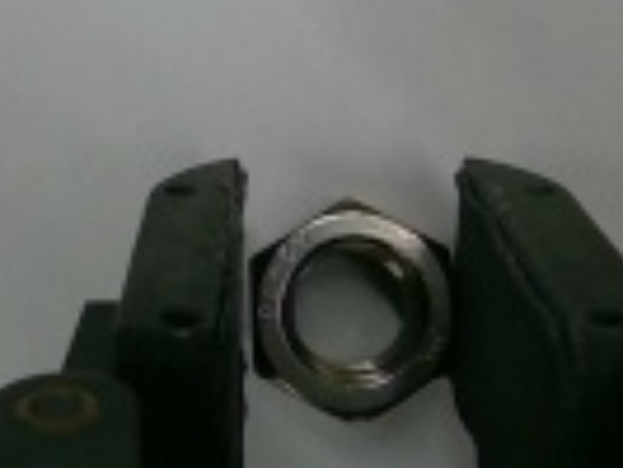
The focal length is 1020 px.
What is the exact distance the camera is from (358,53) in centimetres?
11.7

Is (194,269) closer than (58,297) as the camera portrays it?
Yes

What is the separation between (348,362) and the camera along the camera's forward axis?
3.92 inches

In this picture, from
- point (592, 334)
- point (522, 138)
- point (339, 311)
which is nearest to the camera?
point (592, 334)

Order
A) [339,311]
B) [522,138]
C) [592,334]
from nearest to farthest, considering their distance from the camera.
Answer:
[592,334] → [339,311] → [522,138]

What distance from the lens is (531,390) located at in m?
0.079

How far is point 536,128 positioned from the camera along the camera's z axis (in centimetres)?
11.8

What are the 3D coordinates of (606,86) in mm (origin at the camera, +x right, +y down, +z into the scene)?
(34, -17, 118)

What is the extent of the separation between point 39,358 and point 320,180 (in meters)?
0.038

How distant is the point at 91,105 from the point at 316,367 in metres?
0.043

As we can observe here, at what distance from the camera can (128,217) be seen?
4.58 inches

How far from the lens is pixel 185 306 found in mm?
75

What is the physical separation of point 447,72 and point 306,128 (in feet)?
0.057

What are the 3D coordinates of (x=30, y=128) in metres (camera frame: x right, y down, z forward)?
(-0.033, -0.012, 0.116)

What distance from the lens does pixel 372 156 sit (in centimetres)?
11.7

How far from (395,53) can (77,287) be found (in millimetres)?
45

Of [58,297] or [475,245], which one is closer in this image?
[475,245]

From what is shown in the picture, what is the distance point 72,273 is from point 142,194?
12 mm

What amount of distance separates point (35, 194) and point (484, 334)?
0.183 feet

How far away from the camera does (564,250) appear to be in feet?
0.266

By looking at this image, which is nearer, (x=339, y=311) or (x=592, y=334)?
(x=592, y=334)

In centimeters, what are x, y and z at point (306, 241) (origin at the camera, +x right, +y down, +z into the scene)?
(-0.1, 0.1, 9.0)

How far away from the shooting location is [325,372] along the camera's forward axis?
96 millimetres
